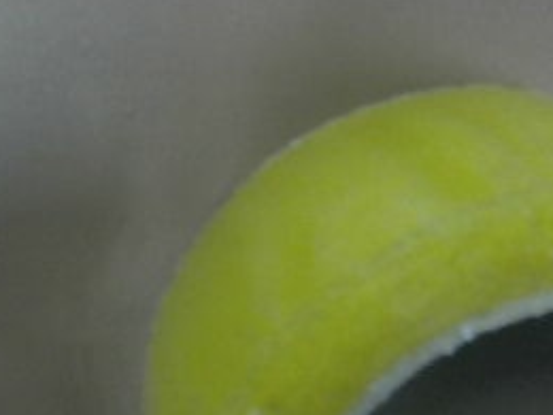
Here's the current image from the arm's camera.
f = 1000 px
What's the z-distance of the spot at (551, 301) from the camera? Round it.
12 cm
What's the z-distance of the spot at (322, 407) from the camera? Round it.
12 cm
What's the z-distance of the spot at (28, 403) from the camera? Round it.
17 cm
